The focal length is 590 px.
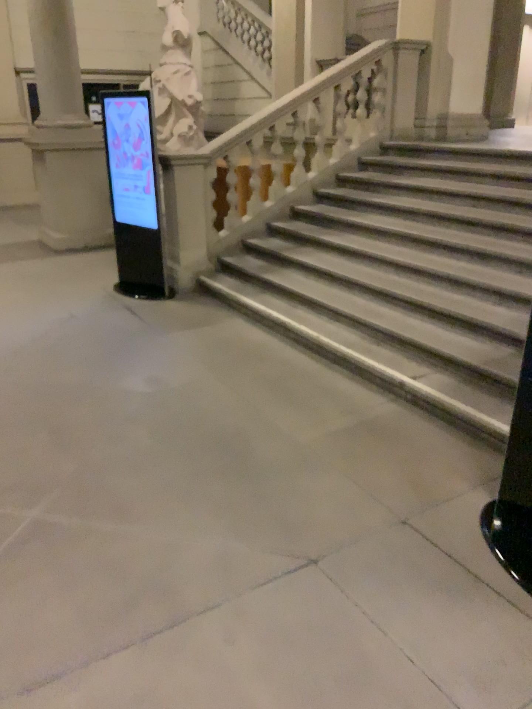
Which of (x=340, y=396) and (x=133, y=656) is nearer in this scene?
(x=133, y=656)

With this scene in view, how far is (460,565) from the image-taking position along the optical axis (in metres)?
2.32

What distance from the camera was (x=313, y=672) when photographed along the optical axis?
1880 mm

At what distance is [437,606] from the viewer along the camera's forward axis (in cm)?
213

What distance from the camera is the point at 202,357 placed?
170 inches

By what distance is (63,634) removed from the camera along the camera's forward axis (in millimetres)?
2031

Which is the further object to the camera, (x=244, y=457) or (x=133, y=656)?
(x=244, y=457)

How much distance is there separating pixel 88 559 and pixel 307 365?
2.19 meters

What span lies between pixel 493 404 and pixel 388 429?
0.59 meters

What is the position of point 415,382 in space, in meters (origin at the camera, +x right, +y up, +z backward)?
(0.92, -0.22, -3.62)

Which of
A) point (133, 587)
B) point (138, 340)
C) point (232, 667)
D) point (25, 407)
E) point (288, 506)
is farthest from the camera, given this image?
point (138, 340)

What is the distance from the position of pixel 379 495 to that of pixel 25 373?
8.47 ft

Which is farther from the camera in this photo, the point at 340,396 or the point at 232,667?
the point at 340,396

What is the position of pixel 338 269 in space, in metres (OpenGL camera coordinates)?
(0.61, 0.65, -4.93)

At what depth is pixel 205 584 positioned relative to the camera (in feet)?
7.36

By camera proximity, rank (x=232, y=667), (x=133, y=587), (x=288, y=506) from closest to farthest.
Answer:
(x=232, y=667) < (x=133, y=587) < (x=288, y=506)

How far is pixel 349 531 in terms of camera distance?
8.27 ft

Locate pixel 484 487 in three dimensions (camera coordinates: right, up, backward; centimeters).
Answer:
(104, -66, -280)

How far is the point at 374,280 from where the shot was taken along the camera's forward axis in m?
4.64

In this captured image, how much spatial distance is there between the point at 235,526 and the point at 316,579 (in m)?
0.46

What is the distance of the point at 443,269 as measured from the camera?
4.29 metres

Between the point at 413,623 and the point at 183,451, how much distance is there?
1484mm

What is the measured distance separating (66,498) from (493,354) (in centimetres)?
251
